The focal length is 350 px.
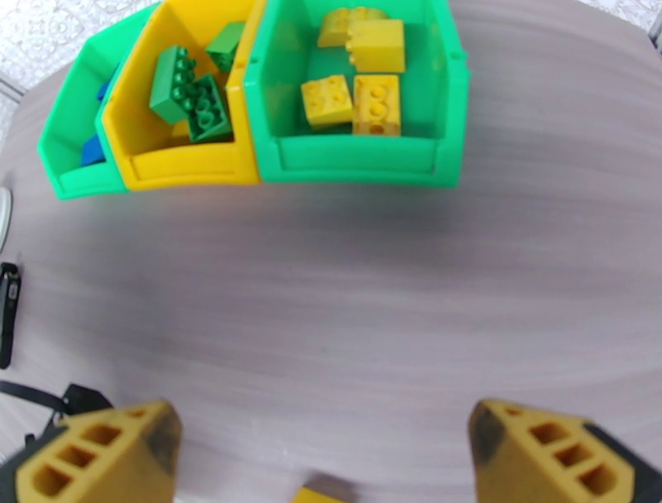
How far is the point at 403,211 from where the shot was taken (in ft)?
0.724

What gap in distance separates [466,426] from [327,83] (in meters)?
0.248

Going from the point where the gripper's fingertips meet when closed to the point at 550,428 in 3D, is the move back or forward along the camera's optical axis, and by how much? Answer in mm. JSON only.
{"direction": "back", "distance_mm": 21}

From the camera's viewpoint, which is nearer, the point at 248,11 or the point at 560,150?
the point at 560,150

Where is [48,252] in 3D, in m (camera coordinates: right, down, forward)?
(-0.327, -0.001, 0.298)

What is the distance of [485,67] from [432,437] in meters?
0.277

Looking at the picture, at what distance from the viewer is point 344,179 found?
0.200m

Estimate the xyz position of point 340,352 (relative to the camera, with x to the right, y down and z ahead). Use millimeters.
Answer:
(8, 63, 213)

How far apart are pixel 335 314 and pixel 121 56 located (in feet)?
1.174

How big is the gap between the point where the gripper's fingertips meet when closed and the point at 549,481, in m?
0.062

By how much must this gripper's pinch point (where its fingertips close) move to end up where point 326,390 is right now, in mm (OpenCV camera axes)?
(-4, 39, 120)

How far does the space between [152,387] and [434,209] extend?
0.252 metres

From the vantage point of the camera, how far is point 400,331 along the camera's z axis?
0.681ft

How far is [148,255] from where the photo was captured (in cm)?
25.9

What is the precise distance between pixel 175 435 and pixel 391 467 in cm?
15.9

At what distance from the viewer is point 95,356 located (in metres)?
0.256

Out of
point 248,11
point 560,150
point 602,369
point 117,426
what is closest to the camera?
point 117,426

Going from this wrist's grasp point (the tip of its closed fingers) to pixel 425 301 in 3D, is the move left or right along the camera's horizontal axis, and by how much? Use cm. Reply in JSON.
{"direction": "right", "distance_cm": 5.8}

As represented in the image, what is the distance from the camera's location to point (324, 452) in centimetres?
20.1

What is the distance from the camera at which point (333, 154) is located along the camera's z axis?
19.2 cm

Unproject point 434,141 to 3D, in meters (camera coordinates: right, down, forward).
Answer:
(0.058, -0.061, 0.178)

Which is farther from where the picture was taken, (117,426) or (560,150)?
(560,150)

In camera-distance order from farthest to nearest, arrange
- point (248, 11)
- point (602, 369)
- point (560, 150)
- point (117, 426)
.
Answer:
1. point (248, 11)
2. point (560, 150)
3. point (602, 369)
4. point (117, 426)

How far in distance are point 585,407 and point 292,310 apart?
0.222 m

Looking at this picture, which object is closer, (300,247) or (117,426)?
(117,426)

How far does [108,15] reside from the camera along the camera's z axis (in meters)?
0.334

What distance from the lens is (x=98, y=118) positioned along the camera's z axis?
0.656ft
